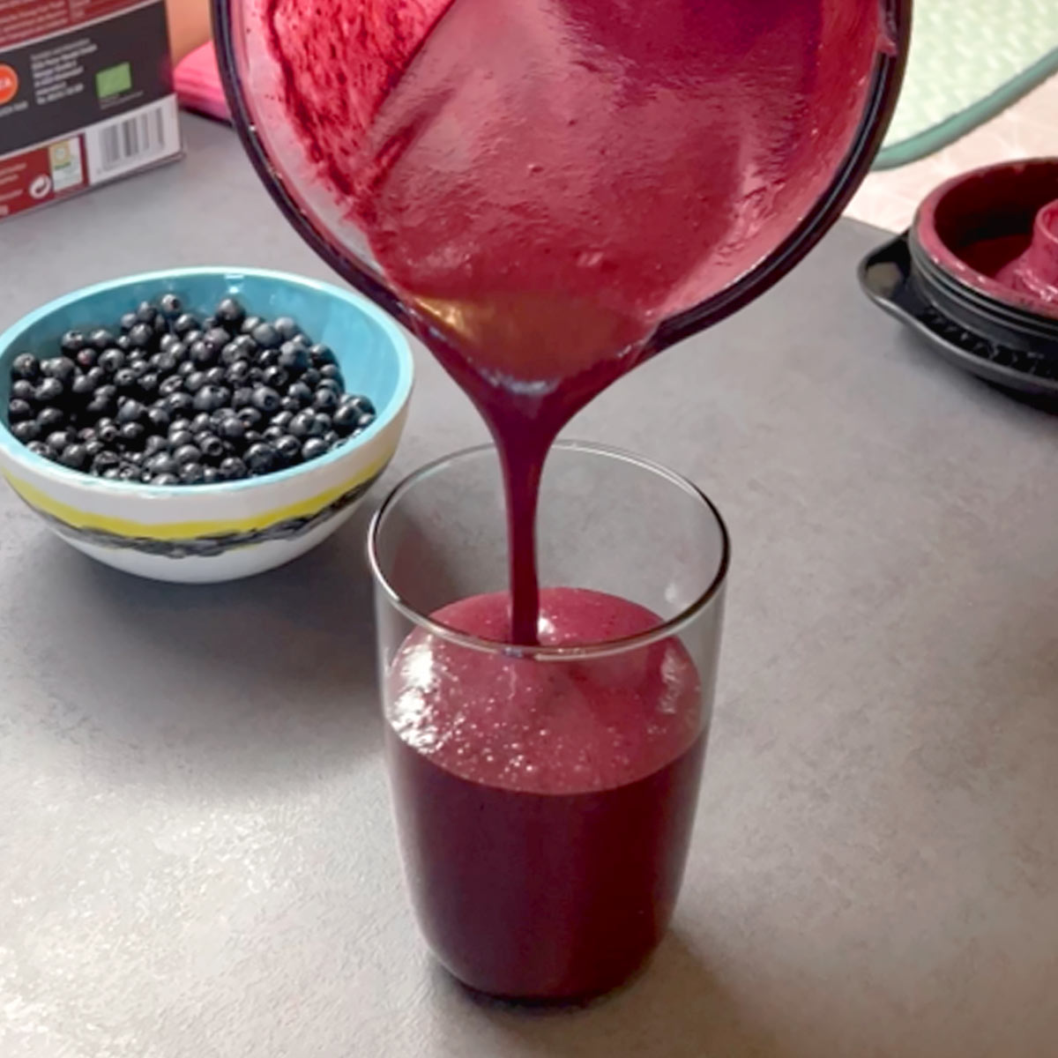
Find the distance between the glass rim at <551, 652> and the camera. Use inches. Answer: 16.9 inches.
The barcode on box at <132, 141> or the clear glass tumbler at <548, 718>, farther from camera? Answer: The barcode on box.
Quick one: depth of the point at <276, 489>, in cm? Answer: 53.3 centimeters.
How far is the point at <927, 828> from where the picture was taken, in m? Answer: 0.506 meters.
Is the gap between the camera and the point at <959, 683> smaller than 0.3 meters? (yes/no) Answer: No.
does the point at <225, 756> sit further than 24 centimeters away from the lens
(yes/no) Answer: Yes.
